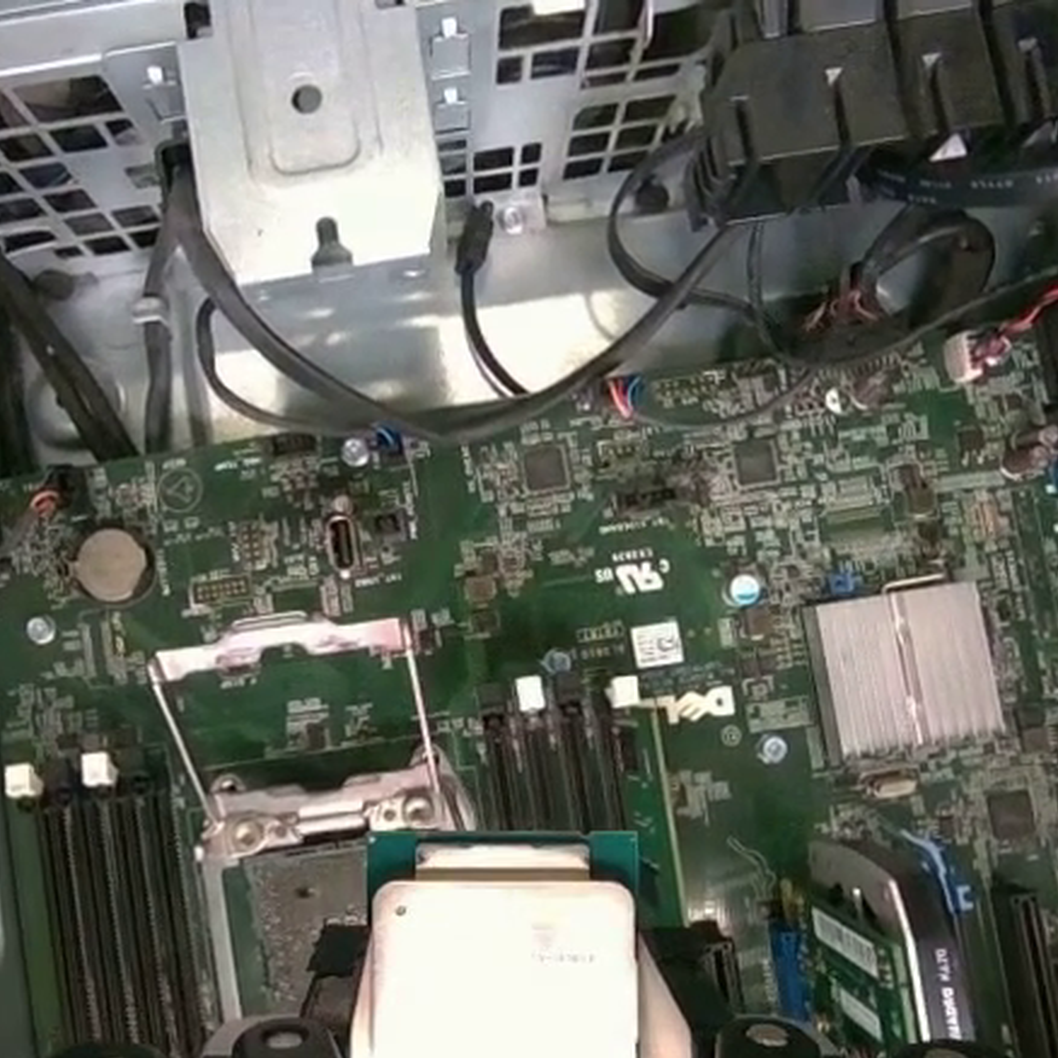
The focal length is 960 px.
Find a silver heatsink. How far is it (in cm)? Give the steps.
Pixel: (902, 658)
Edge pixels: (821, 686), (992, 655)
Size in the image = √((992 − 821)² + (686 − 655)²) = 174 px
Physical size ≈ 4.7 cm
Depth = focal length × physical size ÷ size in the image = 960 × 4.7 ÷ 174 = 25.9 cm
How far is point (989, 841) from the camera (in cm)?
25.8
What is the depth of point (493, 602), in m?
0.266
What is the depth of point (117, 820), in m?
0.259
